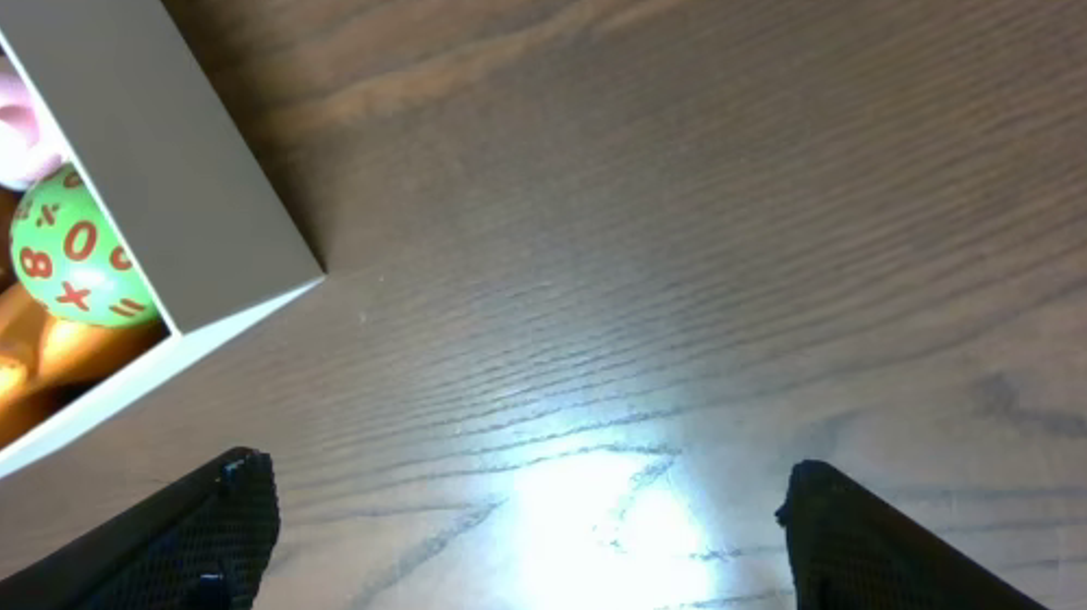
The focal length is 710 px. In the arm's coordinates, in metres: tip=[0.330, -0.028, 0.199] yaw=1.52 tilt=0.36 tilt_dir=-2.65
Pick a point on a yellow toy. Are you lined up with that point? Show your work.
Yellow toy: pixel (5, 354)
Going straight down, the gripper lands at: (620, 275)
Offset right in the image ≈ -0.246 m
Offset up in the image ≈ -0.033 m
Image right, in the arm's axes = (cos(yaw), sin(yaw)) = (cos(1.52), sin(1.52)) = (0.051, 0.999)
Image up, in the arm's axes = (-sin(yaw), cos(yaw)) = (-0.999, 0.051)
Move = offset right · image right + offset up · image up = -0.246 · (0.051, 0.999) + (-0.033) · (-0.999, 0.051) = (0.020, -0.247) m
Goal = tip + move = (0.330, -0.028) + (0.020, -0.247) = (0.350, -0.275) m
Length of the move = √(0.020² + (-0.247)²) = 0.248 m
Lined up (within 0.02 m)? 0.248 ≥ 0.02, so no
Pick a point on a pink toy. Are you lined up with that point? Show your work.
Pink toy: pixel (1, 133)
Going straight down, the gripper lands at: (620, 275)
Offset right in the image ≈ -0.249 m
Offset up in the image ≈ 0.056 m
Image right, in the arm's axes = (cos(yaw), sin(yaw)) = (cos(1.52), sin(1.52)) = (0.051, 0.999)
Image up, in the arm's axes = (-sin(yaw), cos(yaw)) = (-0.999, 0.051)
Move = offset right · image right + offset up · image up = -0.249 · (0.051, 0.999) + 0.056 · (-0.999, 0.051) = (-0.069, -0.246) m
Goal = tip + move = (0.330, -0.028) + (-0.069, -0.246) = (0.261, -0.274) m
Length of the move = √((-0.069)² + (-0.246)²) = 0.255 m
Lined up (within 0.02 m)? 0.255 ≥ 0.02, so no
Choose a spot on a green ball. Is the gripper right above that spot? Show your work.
Green ball: pixel (79, 275)
Going straight down, the gripper lands at: (620, 275)
Offset right in the image ≈ -0.178 m
Offset up in the image ≈ 0.007 m
Image right, in the arm's axes = (cos(yaw), sin(yaw)) = (cos(1.52), sin(1.52)) = (0.051, 0.999)
Image up, in the arm's axes = (-sin(yaw), cos(yaw)) = (-0.999, 0.051)
Move = offset right · image right + offset up · image up = -0.178 · (0.051, 0.999) + 0.007 · (-0.999, 0.051) = (-0.016, -0.177) m
Goal = tip + move = (0.330, -0.028) + (-0.016, -0.177) = (0.314, -0.205) m
Length of the move = √((-0.016)² + (-0.177)²) = 0.178 m
Lined up (within 0.02 m)? 0.178 ≥ 0.02, so no
